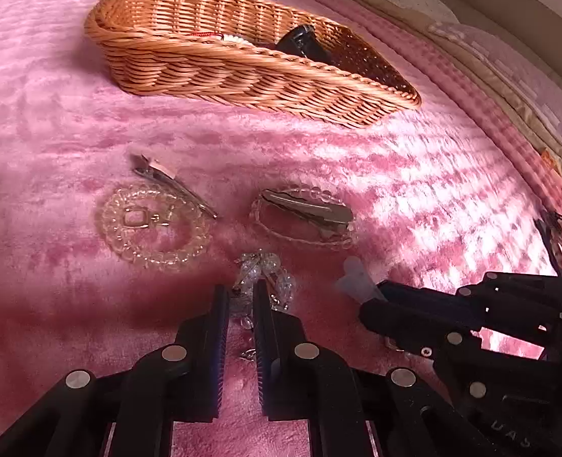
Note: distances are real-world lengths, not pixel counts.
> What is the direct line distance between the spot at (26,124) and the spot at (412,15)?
115 cm
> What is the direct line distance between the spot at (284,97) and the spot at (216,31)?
14 cm
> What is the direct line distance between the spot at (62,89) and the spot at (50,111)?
3 cm
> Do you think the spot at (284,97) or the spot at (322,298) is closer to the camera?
the spot at (322,298)
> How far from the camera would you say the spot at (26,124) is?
14 cm
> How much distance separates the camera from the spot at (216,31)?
29 cm
